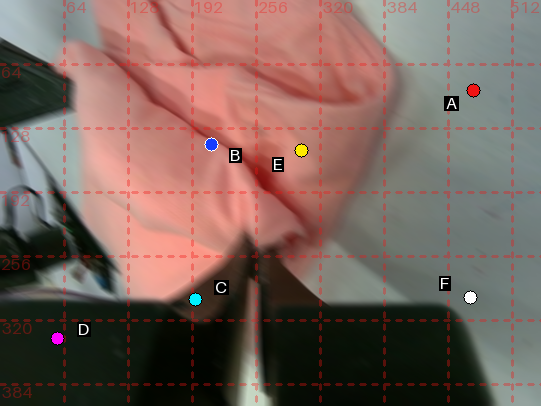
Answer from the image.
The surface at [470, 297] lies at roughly 12.3 cm from the camera.
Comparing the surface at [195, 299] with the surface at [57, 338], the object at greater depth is the surface at [195, 299].
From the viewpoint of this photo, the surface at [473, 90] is 10.2 cm away.
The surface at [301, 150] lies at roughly 13.1 cm from the camera.
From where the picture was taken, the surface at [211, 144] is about 16.1 cm away.
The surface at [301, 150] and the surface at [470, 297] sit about 8.4 cm from each other.
